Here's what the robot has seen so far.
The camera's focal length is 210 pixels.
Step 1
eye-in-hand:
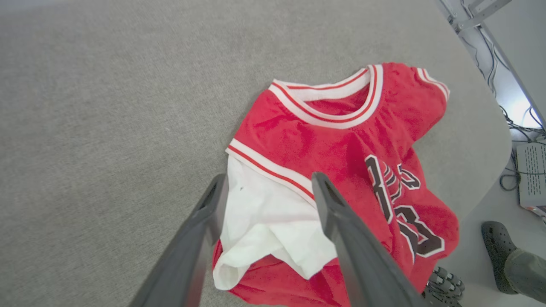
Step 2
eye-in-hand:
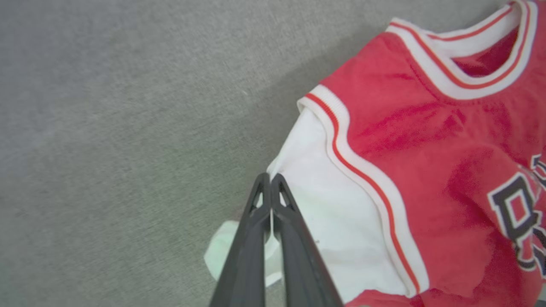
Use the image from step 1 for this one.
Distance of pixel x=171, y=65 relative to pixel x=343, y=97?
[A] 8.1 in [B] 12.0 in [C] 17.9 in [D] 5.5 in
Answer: [A]
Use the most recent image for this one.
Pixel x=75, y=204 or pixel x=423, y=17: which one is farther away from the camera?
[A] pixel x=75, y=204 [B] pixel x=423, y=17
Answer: [B]
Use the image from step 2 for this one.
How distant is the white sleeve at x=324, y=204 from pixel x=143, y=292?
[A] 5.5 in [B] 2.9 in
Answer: [A]
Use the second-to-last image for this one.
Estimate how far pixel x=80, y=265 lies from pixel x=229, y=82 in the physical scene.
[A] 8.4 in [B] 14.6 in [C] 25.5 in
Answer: [A]
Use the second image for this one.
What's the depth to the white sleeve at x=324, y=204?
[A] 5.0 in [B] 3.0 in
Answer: [A]
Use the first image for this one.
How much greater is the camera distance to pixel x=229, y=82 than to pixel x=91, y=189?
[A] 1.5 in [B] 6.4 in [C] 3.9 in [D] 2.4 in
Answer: [D]
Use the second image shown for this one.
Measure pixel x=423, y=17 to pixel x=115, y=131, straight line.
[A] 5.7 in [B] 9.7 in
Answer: [B]
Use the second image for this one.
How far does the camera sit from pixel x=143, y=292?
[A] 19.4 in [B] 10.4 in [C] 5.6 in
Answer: [C]
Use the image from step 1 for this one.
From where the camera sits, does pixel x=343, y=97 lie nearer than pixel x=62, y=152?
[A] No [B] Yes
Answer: [A]
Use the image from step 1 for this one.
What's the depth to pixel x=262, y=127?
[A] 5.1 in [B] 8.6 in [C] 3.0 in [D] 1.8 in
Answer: [B]
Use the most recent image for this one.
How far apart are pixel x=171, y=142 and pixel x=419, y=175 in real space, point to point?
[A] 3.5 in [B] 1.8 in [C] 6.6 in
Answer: [C]
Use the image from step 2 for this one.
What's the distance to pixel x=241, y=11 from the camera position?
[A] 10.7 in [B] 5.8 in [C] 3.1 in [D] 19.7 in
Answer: [B]
